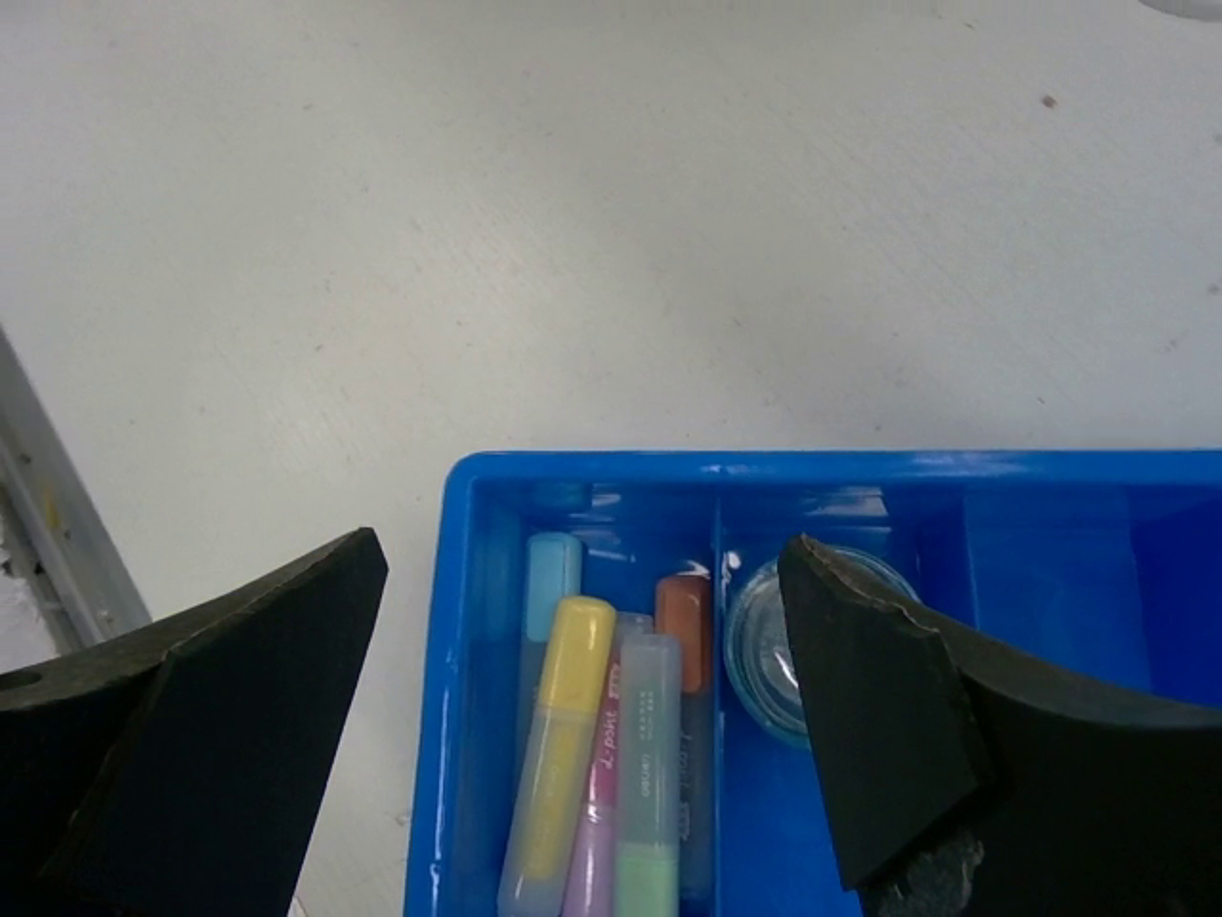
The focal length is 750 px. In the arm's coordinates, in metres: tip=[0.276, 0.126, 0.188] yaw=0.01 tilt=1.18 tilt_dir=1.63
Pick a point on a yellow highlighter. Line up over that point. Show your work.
Yellow highlighter: pixel (548, 791)
Where the gripper would land: (641, 621)
Offset right in the image ≈ -0.033 m
Offset up in the image ≈ -0.062 m
Image right, in the arm's axes = (cos(yaw), sin(yaw)) = (cos(0.01), sin(0.01)) = (1.000, 0.010)
Image up, in the arm's axes = (-sin(yaw), cos(yaw)) = (-0.010, 1.000)
Move = offset right · image right + offset up · image up = -0.033 · (1.000, 0.010) + (-0.062) · (-0.010, 1.000) = (-0.032, -0.062) m
New position = tip + move = (0.276, 0.126) + (-0.032, -0.062) = (0.244, 0.064) m
Distance to move = √((-0.032)² + (-0.062)²) = 0.070 m
Lined up already (within 0.02 m)? 0.070 ≥ 0.02, so no
